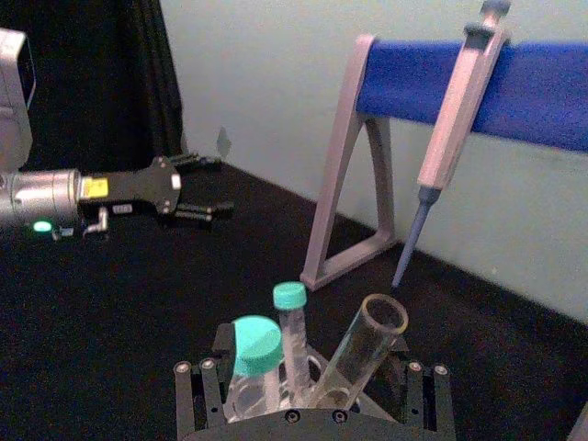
- Is the spot at pixel (480, 319) located more distant from the camera compared to the test tube near (378, 317)? (yes/no)
= yes
- what is distance of the spot at pixel (170, 378) to the camera
Give it in cm.
= 32
- Work out how far the test tube near (378, 317) is from the spot at pixel (480, 319). Give it in cm.
= 30
- The spot at pixel (416, 118) — depth? Give it in cm.
= 32
- Distance of the spot at pixel (557, 299) from the lens? Give it in cm.
= 40
